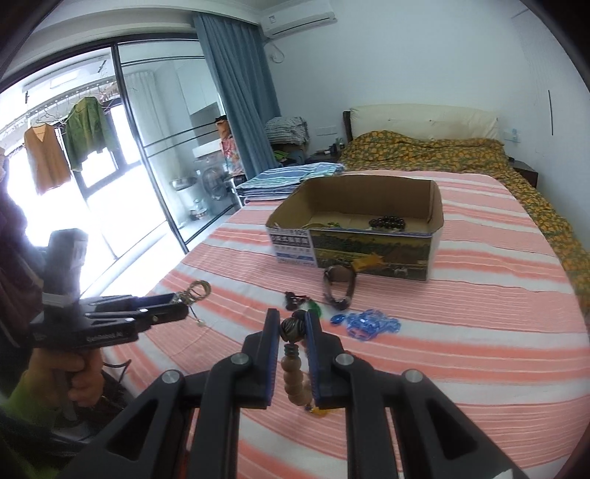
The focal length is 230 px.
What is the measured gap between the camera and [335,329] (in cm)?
28.0

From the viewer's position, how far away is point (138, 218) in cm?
265.5

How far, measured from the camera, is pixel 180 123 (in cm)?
246.9

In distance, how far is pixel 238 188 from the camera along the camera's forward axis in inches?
29.78

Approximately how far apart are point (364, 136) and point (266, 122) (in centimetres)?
114.1

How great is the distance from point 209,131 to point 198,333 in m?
2.720

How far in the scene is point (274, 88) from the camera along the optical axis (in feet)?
7.302

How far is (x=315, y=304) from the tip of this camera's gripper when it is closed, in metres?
0.196

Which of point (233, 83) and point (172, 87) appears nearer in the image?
point (233, 83)

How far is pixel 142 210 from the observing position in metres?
2.695

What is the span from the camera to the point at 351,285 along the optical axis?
307 mm

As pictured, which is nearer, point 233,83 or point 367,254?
point 367,254

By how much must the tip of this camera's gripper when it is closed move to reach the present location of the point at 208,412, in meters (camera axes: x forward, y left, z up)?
(-0.082, 0.023, -0.006)

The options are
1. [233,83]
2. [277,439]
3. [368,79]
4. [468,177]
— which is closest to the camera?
[277,439]

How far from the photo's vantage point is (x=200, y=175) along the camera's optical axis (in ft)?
8.649

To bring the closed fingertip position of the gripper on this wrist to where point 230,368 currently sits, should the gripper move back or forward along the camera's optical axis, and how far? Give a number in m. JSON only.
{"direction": "back", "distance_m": 0.062}

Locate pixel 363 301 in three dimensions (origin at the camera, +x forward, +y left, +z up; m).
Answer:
(0.305, -0.102, -0.067)

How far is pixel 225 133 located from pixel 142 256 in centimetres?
203.2

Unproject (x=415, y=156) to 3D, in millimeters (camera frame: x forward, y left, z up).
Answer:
(1656, -1105, 868)

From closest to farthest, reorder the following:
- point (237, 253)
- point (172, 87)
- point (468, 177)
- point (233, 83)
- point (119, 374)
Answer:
point (119, 374) < point (237, 253) < point (468, 177) < point (233, 83) < point (172, 87)

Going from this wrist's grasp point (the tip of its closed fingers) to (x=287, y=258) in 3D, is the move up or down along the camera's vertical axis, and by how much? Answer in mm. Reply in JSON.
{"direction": "up", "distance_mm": 30}

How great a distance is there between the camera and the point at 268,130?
2216 mm

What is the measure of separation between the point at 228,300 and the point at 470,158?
2152 mm

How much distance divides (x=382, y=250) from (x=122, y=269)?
10.430ft

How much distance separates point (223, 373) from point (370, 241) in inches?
11.06

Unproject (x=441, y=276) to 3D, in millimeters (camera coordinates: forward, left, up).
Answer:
(294, -233, -34)

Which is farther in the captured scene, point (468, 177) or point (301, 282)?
point (468, 177)
